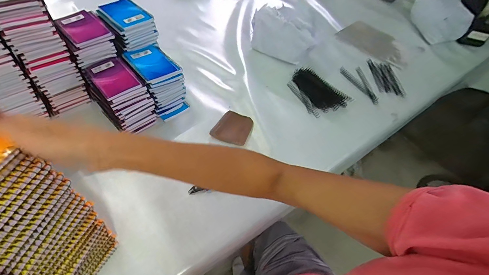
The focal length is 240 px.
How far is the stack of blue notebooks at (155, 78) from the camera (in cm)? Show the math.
Opposite edges: (142, 48), (181, 112)
True span ≈ 19.9 cm
Apparent span = √((181 − 142)² + (112 − 48)²) = 75 px
Depth = focal length × true span ÷ apparent span = 240 × 19.9 ÷ 75 = 63.7 cm
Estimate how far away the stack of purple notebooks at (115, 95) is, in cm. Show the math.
Opposite edges: (97, 62), (145, 128)
True span ≈ 20.3 cm
Apparent span = √((145 − 97)² + (128 − 62)²) = 82 px
Depth = focal length × true span ÷ apparent span = 240 × 20.3 ÷ 82 = 59.4 cm
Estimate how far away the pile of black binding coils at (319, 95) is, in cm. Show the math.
Opposite edges: (294, 71), (344, 107)
True span ≈ 18.0 cm
Apparent span = √((344 − 294)² + (107 − 71)²) = 62 px
Depth = focal length × true span ÷ apparent span = 240 × 18.0 ÷ 62 = 69.7 cm
